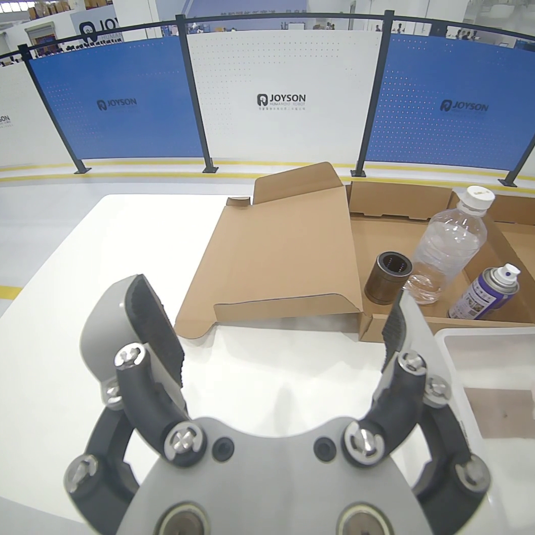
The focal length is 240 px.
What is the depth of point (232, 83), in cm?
193.7
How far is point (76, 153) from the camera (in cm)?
252.5
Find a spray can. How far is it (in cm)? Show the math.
Location: (486, 297)
Edges: (472, 282), (499, 308)
Span in the image = sqrt((499 - 472)**2 + (308 - 282)**2) = 37 px
Physical span ~ 4.5 cm
Depth = focal length * physical span / span in the image = 240 * 4.5 / 37 = 29.2 cm
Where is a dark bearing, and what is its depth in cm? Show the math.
Location: (387, 278)
Edges: (377, 304), (399, 252)
Span in the image = sqrt((399 - 377)**2 + (304 - 252)**2) = 56 px
Physical span ~ 8.4 cm
Depth = focal length * physical span / span in the image = 240 * 8.4 / 56 = 36.0 cm
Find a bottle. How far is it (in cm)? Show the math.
Location: (448, 254)
Edges: (428, 225), (470, 260)
Span in the image = sqrt((470 - 428)**2 + (260 - 225)**2) = 55 px
Physical span ~ 6.8 cm
Depth = focal length * physical span / span in the image = 240 * 6.8 / 55 = 29.7 cm
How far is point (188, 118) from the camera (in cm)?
216.8
